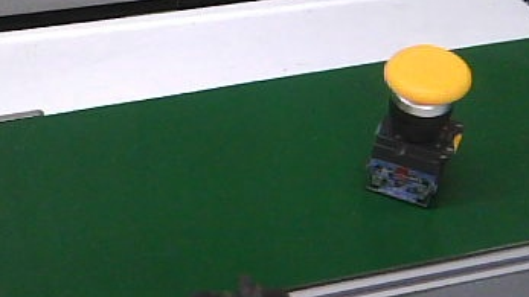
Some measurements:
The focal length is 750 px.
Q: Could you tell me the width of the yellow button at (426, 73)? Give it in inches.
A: 1.4 inches
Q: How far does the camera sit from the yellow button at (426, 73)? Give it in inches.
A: 12.9 inches
